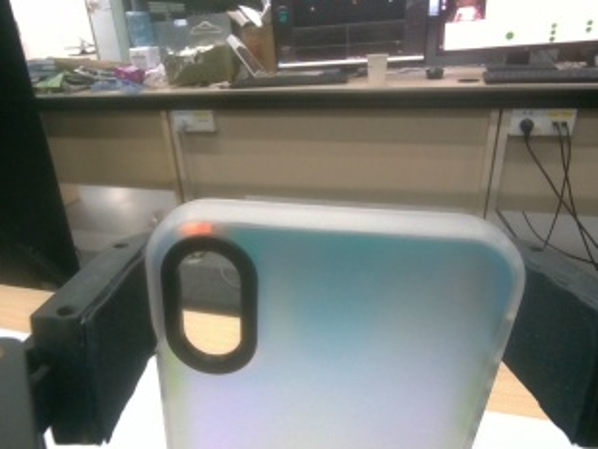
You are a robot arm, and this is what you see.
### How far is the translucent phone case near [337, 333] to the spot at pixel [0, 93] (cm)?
About 148.1cm

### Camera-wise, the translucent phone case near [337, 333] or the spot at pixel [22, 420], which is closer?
The spot at pixel [22, 420]

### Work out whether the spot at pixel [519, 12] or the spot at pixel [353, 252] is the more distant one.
The spot at pixel [519, 12]

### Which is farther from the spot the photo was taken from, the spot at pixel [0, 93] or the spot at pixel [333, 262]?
The spot at pixel [0, 93]

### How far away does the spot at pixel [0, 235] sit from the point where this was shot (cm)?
About 139.6cm

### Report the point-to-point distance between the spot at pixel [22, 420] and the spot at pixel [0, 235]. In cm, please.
About 167.0cm

